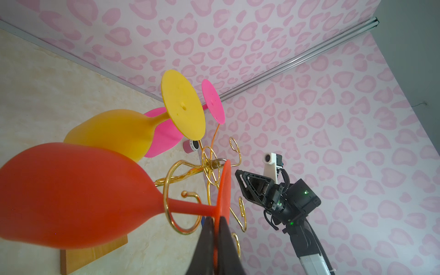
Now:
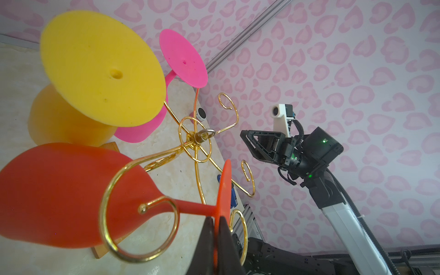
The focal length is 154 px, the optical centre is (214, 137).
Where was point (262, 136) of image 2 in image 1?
[254, 178]
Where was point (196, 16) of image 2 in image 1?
[208, 64]
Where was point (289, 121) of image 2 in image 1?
[277, 169]
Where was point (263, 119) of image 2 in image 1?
[250, 160]
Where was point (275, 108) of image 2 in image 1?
[267, 155]
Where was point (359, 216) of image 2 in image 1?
[331, 270]
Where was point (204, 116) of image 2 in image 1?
[197, 147]
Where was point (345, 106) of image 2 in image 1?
[319, 163]
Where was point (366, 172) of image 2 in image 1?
[334, 227]
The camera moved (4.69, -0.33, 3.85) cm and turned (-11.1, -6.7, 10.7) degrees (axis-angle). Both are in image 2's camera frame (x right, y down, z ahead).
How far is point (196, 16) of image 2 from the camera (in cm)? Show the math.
Match in image 1: (208, 64)
Lens distortion: small, but non-square pixels can throw off triangulation
Depth by eye: about 54.0 cm
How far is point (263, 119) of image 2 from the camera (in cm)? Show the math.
Match in image 1: (250, 160)
Lens distortion: small
Without the rotation = (250, 160) rotated by (11.1, 6.7, -10.7) degrees = (270, 121)
Disparity in x = 270 - 263 = 7 px, too small to triangulate
Depth by eye: about 76.7 cm
